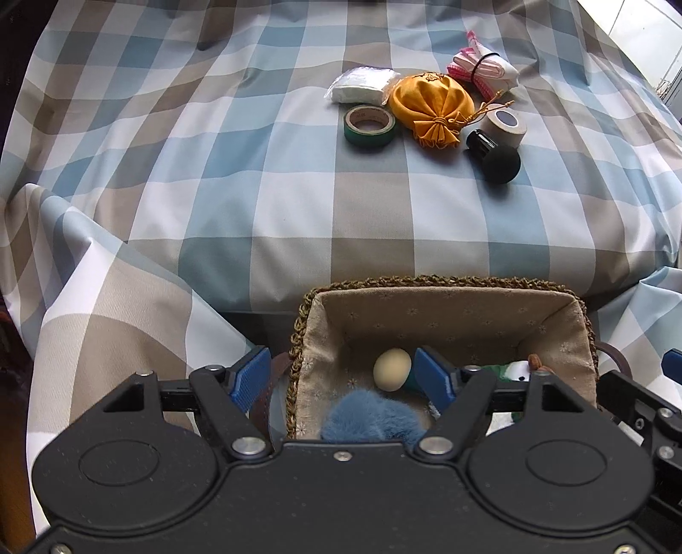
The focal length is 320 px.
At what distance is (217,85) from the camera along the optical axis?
325mm

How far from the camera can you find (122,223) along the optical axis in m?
0.250

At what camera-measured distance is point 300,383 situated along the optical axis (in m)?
0.202

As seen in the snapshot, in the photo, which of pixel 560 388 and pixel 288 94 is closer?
pixel 560 388

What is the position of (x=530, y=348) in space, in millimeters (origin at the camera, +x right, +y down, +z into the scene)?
(179, 68, 263)

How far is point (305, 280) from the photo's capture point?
24.0cm

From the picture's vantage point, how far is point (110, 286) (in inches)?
5.57

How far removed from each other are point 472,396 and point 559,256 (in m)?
0.230

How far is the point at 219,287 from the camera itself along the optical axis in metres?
0.242

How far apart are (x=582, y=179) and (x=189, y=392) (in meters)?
0.392

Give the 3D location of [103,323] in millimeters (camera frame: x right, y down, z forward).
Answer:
(-120, 23, 125)

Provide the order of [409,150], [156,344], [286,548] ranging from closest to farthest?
[286,548], [156,344], [409,150]

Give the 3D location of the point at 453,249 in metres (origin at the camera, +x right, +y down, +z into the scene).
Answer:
(0.086, -0.023, 0.241)

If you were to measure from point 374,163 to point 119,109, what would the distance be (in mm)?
389

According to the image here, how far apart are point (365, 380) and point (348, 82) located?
0.292 metres

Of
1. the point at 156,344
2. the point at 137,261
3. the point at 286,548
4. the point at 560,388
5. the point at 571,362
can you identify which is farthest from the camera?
the point at 571,362

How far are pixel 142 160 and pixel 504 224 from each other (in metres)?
0.369

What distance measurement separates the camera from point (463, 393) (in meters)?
0.083

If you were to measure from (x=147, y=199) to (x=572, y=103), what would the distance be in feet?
1.855

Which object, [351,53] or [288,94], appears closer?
[288,94]

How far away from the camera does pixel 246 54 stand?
13.65 inches

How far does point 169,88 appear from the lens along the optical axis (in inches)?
13.42

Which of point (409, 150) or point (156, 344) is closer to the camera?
point (156, 344)
